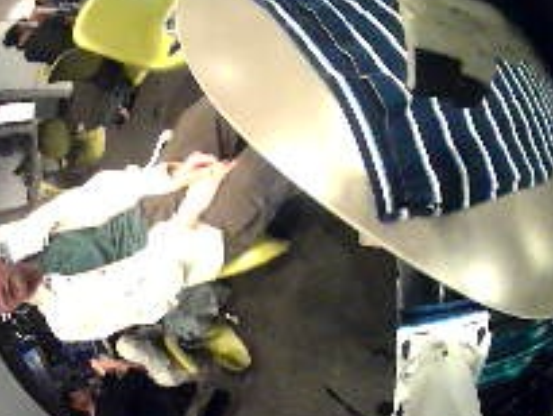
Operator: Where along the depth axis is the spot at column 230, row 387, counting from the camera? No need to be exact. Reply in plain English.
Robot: Roughly 127 cm.
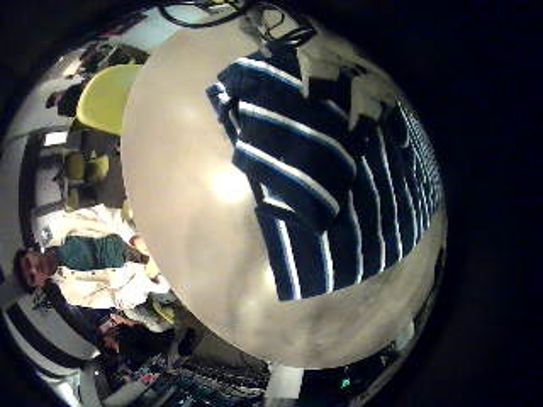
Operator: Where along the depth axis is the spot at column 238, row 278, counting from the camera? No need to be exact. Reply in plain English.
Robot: Roughly 13 cm.
